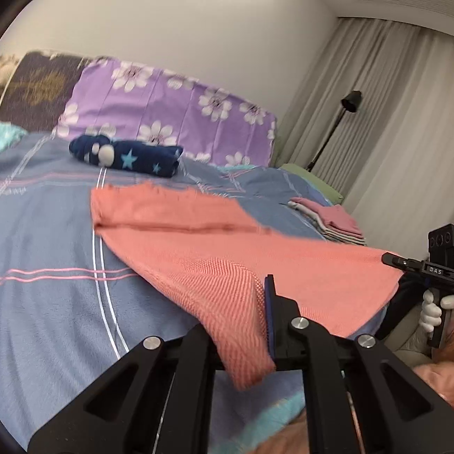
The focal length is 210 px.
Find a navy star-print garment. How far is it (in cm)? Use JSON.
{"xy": [97, 150], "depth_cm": 47.0}
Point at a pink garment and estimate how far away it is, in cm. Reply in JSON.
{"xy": [334, 216], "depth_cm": 73.2}
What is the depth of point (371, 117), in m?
1.224
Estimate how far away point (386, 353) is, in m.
0.056
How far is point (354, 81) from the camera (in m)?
1.289
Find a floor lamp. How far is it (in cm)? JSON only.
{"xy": [350, 103], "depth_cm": 117.2}
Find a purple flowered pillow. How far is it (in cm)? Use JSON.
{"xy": [119, 100], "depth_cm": 82.1}
